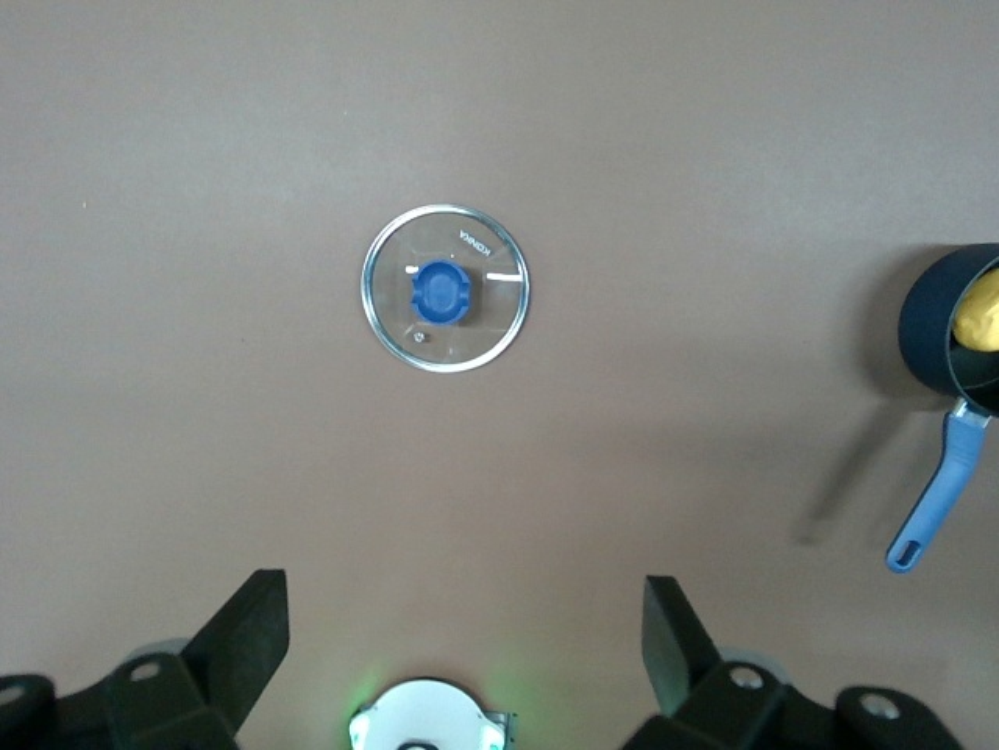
The horizontal offset in the image from the tool tip to the blue knob is 5 centimeters to the left.
In the wrist camera image, the vertical offset of the blue knob from the gripper's pointing line is 11 centimeters up.
The fingertips would come level with the blue knob after a forward move of 42 centimeters.
